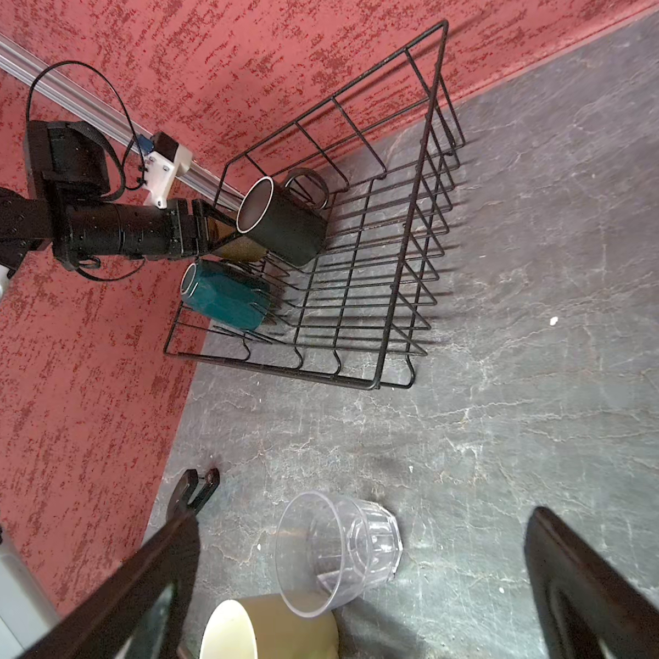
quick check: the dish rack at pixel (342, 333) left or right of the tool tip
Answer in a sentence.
Pretty sure it's left.
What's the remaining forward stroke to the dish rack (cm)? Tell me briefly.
Approximately 37.0cm.
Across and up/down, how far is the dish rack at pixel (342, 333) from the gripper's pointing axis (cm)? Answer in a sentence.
Go 2.2cm left and 14.2cm down.
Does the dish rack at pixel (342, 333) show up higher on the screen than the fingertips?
Yes.
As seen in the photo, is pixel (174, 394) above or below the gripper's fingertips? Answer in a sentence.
Pixel (174, 394) appears above the gripper's fingertips in the photo.
